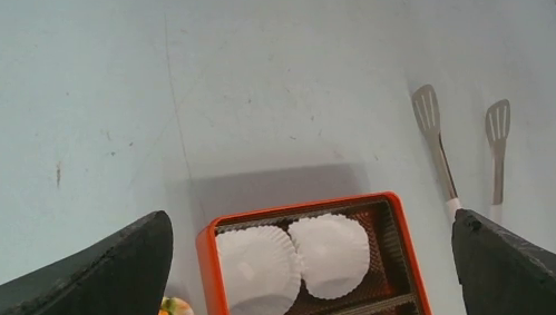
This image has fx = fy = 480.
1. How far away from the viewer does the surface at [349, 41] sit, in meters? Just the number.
0.603
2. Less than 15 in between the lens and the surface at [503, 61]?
no
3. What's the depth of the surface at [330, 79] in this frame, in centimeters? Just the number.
57.3
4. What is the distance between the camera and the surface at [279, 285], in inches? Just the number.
17.7
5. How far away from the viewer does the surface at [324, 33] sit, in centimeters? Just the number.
59.2
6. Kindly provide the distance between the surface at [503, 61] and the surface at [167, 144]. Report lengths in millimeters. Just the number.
513
